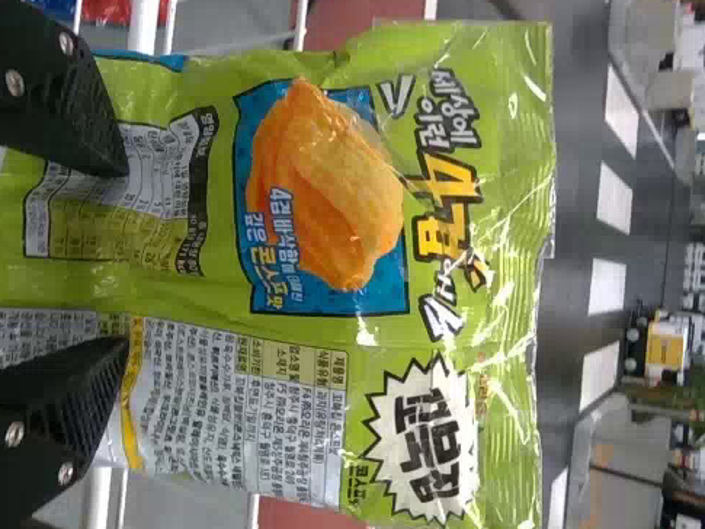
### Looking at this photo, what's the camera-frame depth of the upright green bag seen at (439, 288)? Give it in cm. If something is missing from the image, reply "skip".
17.2

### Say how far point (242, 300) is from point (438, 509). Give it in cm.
9.0

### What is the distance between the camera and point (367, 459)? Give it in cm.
17.1

